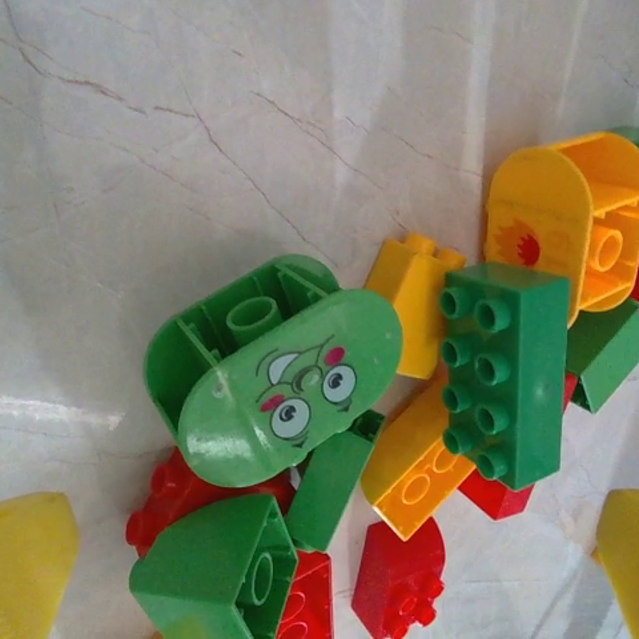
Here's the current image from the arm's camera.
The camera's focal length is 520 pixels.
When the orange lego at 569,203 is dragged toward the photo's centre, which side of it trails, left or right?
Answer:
Right
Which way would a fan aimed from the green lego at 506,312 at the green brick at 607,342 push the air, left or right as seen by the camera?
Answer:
Right
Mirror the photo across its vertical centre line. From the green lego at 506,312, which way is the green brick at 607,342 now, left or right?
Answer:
Left
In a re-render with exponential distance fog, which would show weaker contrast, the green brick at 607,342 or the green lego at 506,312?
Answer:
The green brick
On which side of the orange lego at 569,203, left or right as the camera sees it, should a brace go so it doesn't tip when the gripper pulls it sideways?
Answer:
Left
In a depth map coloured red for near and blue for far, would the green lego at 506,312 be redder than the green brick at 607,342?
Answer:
Yes
